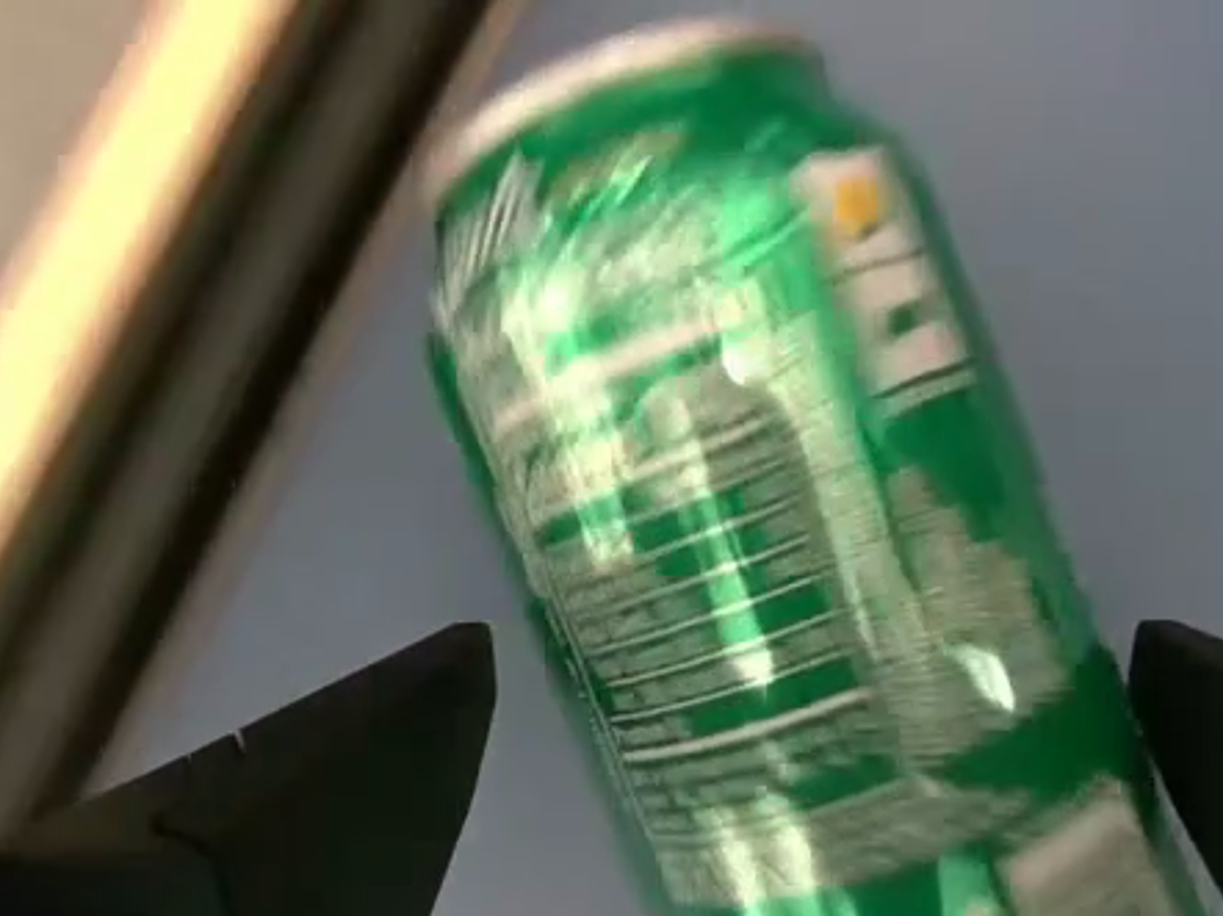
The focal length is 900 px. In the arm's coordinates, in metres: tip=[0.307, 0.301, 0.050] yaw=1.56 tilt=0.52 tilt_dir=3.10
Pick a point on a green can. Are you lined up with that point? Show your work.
Green can: pixel (731, 410)
Going straight down, the gripper lands at: (814, 664)
Gap right in the image ≈ -0.010 m
Gap up in the image ≈ 0.022 m
Image right, in the arm's axes = (cos(yaw), sin(yaw)) = (cos(1.56), sin(1.56)) = (0.011, 1.000)
Image up, in the arm's axes = (-sin(yaw), cos(yaw)) = (-1.000, 0.011)
Move = gap right × image right + gap up × image up = -0.010 × (0.011, 1.000) + 0.022 × (-1.000, 0.011) = (-0.022, -0.010) m
Target = tip + move = (0.307, 0.301) + (-0.022, -0.010) = (0.285, 0.291) m
Distance to move = √((-0.022)² + (-0.010)²) = 0.024 m
Lined up (within 0.02 m)? 0.024 ≥ 0.02, so no
